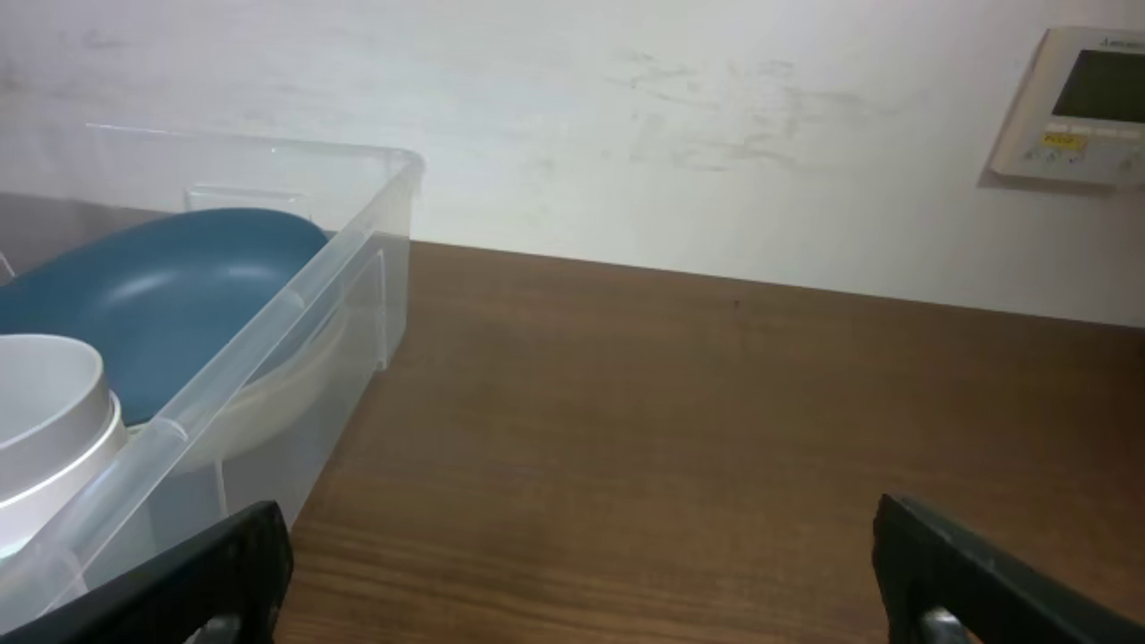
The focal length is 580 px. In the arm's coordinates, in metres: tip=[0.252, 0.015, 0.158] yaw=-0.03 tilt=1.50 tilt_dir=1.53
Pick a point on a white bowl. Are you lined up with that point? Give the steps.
White bowl: pixel (54, 385)
Spot straight below the gripper: below the picture
Error right in the picture ≈ -0.170 m
Error up in the picture ≈ 0.092 m
Picture right, in the arm's axes = (cos(yaw), sin(yaw)) = (cos(-0.03), sin(-0.03)) = (1.000, -0.030)
Picture up, in the arm's axes = (-sin(yaw), cos(yaw)) = (0.030, 1.000)
Move = error right × picture right + error up × picture up = -0.170 × (1.000, -0.030) + 0.092 × (0.030, 1.000) = (-0.167, 0.097) m
Target = tip + move = (0.252, 0.015) + (-0.167, 0.097) = (0.085, 0.112) m
Distance to move = √((-0.167)² + 0.097²) = 0.193 m
Lined up (within 0.02 m)? 0.193 ≥ 0.02, so no
